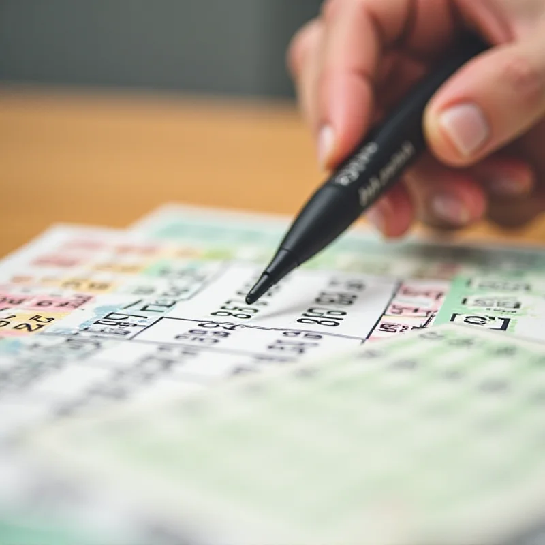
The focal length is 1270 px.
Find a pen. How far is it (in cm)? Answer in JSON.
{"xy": [362, 174], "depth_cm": 31.9}
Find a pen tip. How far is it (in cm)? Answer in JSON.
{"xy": [259, 289], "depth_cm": 28.4}
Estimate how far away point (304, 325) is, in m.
0.272
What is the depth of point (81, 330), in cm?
26.6
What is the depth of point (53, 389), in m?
0.236
